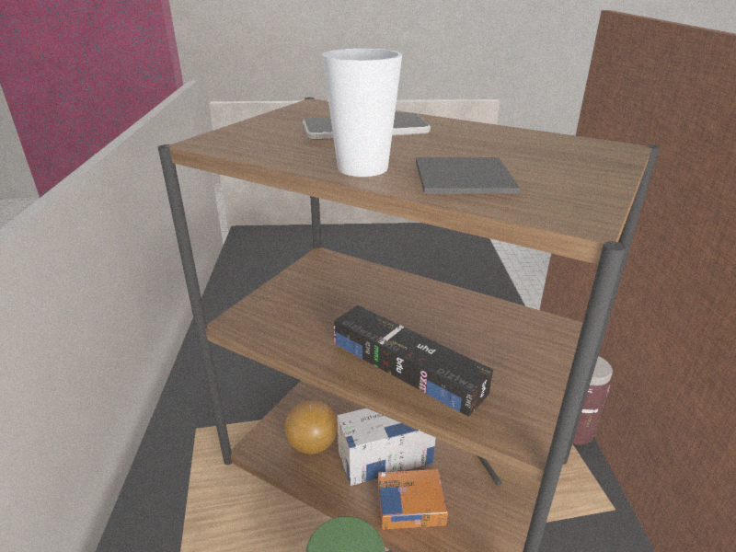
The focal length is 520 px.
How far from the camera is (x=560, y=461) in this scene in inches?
18.52

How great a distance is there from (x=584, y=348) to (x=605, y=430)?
42.07 inches

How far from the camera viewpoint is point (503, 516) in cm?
71.6

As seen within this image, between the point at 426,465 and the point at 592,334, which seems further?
the point at 426,465

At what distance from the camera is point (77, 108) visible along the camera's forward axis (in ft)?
6.159

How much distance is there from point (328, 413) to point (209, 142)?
0.432m

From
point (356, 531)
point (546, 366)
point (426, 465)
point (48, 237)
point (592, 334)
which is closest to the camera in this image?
point (592, 334)

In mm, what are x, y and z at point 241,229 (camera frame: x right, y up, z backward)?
(-367, 135, -1518)

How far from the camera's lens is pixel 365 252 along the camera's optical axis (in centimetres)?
140.0

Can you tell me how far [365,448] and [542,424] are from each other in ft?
0.900

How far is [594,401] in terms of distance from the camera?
788 mm

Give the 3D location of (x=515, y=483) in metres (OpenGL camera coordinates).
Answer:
(0.215, -0.302, -0.762)

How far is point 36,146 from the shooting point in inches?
76.45

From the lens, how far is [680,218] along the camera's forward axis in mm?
1010

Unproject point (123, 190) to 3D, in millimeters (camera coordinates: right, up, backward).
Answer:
(-415, 145, -891)

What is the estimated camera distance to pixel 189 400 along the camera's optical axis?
0.929 metres

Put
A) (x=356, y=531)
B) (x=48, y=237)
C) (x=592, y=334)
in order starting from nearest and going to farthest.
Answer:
(x=592, y=334) < (x=356, y=531) < (x=48, y=237)

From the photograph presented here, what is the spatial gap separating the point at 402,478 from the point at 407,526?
61 millimetres

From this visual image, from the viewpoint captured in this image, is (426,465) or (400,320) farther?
(426,465)

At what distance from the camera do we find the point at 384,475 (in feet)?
2.428

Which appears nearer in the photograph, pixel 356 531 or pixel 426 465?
pixel 356 531

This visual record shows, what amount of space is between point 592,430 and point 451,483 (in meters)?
0.249

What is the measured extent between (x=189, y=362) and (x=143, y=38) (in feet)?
4.258
